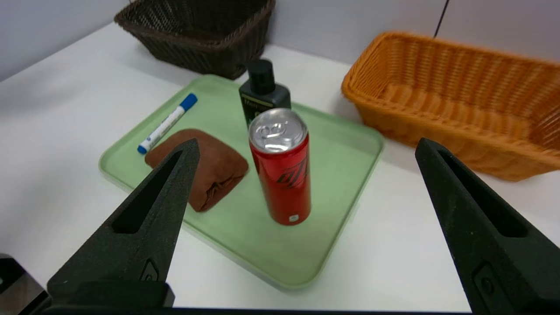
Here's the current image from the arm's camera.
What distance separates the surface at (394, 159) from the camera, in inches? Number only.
16.4
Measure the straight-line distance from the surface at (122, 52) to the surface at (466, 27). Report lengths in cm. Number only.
70.1
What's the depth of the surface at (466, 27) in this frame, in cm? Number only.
42.5
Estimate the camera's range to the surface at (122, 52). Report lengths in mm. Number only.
666
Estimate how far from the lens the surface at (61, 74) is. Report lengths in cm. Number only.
62.7
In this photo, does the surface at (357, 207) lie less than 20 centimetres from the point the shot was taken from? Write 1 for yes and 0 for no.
0
